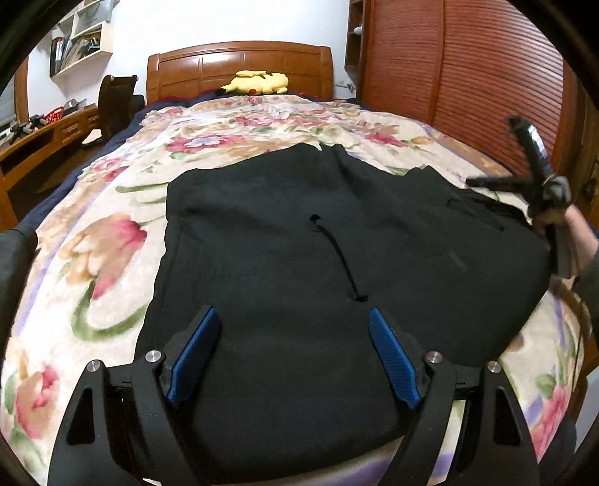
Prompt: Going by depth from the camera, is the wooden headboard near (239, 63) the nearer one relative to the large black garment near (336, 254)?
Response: No.

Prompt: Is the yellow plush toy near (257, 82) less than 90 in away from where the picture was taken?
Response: Yes.

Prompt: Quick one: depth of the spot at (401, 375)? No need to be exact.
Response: 7 cm.

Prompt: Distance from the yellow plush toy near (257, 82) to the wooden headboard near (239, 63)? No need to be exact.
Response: 29 cm.

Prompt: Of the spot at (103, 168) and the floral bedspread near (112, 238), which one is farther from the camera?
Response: The spot at (103, 168).

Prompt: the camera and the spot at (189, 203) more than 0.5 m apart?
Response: No.

